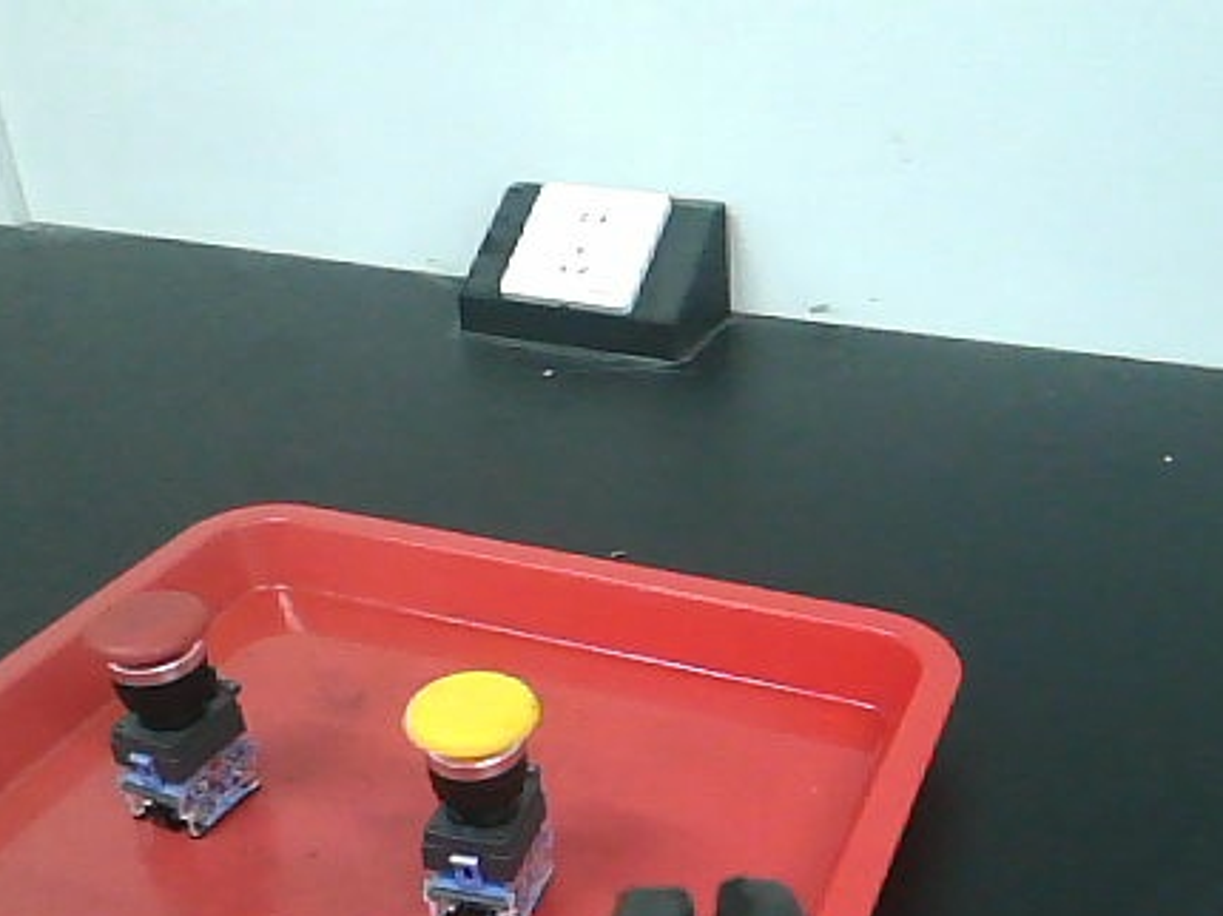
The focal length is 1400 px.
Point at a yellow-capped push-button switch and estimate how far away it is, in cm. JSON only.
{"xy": [465, 718], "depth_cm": 40.7}
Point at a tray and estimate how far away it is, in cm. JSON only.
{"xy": [738, 726], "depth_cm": 52.7}
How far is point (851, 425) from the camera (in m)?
0.753
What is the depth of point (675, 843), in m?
0.472
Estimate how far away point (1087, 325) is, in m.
0.823
